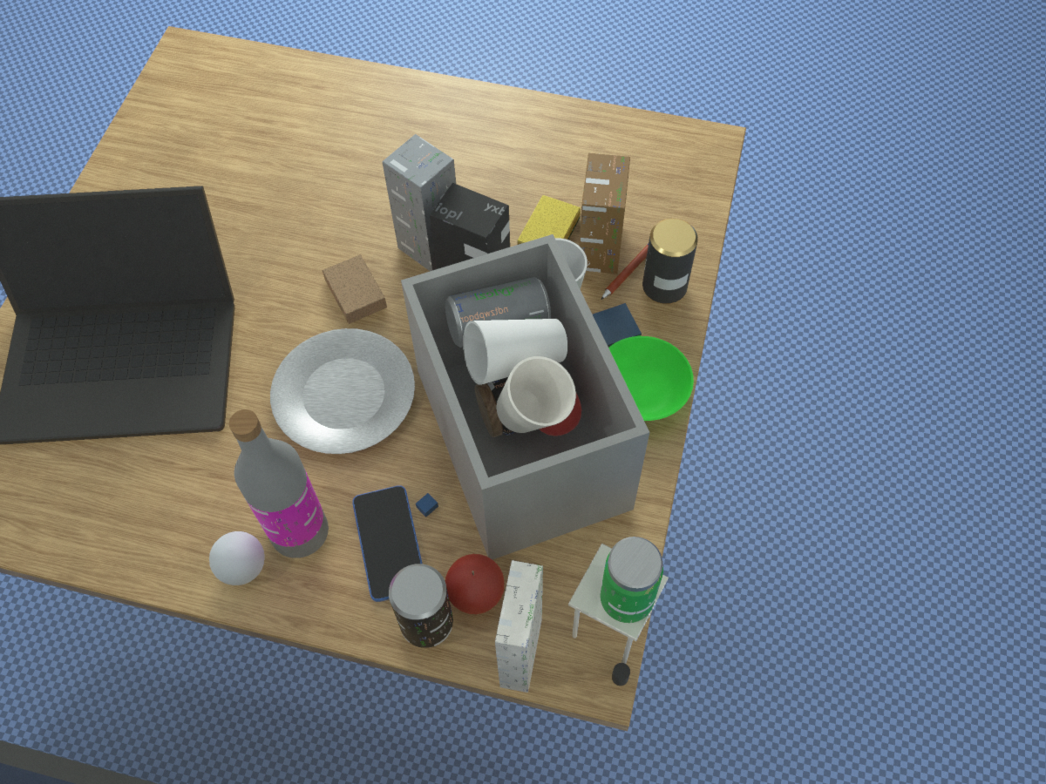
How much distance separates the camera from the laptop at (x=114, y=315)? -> 1.51 meters
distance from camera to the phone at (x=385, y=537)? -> 1.35 meters
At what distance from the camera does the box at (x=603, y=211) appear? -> 1.44 meters
